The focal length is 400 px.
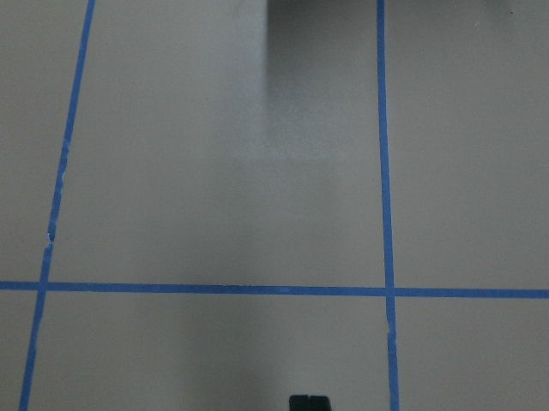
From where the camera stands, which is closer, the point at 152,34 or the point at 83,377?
the point at 83,377

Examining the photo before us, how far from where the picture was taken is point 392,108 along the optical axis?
0.508m

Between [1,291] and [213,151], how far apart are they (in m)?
0.295

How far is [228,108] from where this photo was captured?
511 millimetres

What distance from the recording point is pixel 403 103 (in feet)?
1.673

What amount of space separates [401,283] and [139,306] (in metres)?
0.302

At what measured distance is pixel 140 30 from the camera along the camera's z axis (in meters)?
0.542

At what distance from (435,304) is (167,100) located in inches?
16.22

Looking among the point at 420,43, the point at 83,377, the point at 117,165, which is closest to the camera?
the point at 83,377

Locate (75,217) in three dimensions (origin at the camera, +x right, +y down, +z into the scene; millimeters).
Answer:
(-241, 16, 479)

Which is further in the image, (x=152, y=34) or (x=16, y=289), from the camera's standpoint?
(x=152, y=34)

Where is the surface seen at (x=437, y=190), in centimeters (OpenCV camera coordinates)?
(19.6, -1.7, 48.2)

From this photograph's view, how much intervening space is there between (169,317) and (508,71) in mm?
527

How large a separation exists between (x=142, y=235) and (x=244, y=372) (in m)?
0.198

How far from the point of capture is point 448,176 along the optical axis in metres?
0.485

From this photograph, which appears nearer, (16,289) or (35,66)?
(16,289)

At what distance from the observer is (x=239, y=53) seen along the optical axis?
1.741 feet

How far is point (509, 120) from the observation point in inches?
19.78

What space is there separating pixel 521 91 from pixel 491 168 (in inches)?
4.65

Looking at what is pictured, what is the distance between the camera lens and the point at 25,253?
0.469 m

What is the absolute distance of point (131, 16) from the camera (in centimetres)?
54.7

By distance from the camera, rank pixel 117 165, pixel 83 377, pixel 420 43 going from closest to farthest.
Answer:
pixel 83 377 → pixel 117 165 → pixel 420 43

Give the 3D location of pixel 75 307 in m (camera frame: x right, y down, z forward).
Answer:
(-0.228, 0.119, 0.453)
